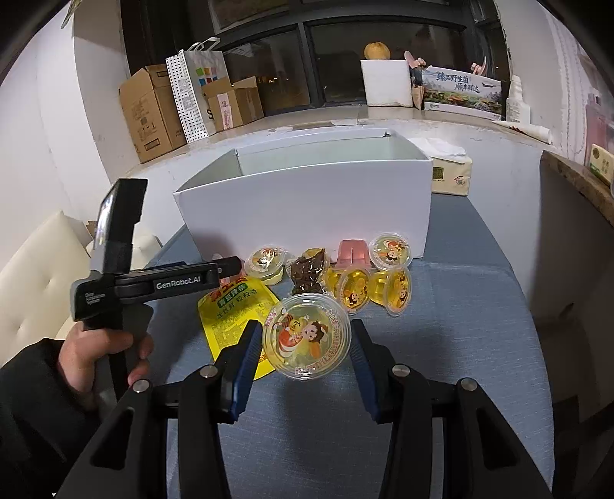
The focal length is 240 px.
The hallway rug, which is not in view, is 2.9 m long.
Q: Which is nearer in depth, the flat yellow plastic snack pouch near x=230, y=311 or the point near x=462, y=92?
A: the flat yellow plastic snack pouch
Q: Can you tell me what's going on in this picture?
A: A hand holds a black gripper device over a table with a large open white box and several small packaged snacks in front of it.
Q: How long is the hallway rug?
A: 2.9 m
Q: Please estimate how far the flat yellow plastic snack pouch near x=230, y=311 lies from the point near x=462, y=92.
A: around 85.9 centimetres
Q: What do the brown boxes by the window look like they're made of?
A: Cardboard
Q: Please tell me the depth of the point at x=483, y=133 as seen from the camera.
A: around 32.7 centimetres
